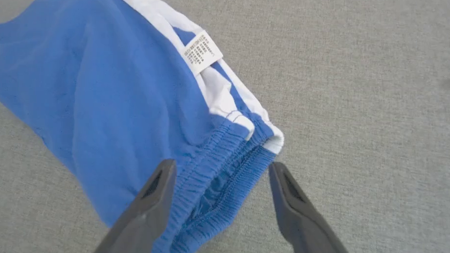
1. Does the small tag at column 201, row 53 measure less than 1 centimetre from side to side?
no
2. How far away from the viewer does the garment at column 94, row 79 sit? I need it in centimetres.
17.7 centimetres
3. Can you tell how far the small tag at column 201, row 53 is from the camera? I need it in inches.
7.1 inches
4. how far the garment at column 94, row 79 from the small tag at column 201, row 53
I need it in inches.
3.2 inches
